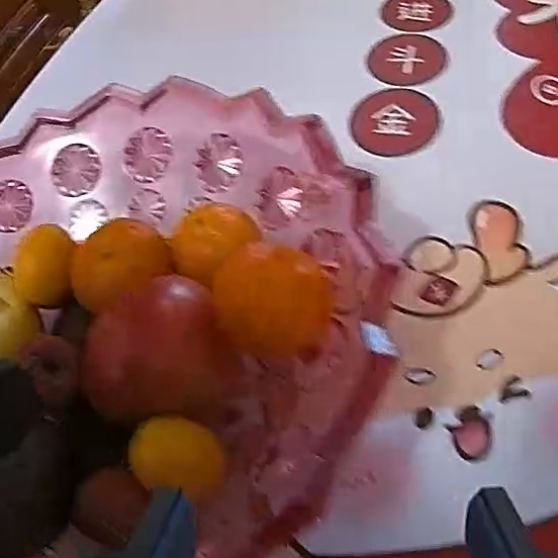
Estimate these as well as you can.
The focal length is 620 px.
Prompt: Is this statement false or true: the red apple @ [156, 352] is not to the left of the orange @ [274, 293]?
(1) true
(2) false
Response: 2

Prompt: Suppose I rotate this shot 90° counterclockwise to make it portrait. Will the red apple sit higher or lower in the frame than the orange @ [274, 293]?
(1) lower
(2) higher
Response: 1

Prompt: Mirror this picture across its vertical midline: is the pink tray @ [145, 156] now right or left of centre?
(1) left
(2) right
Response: 2

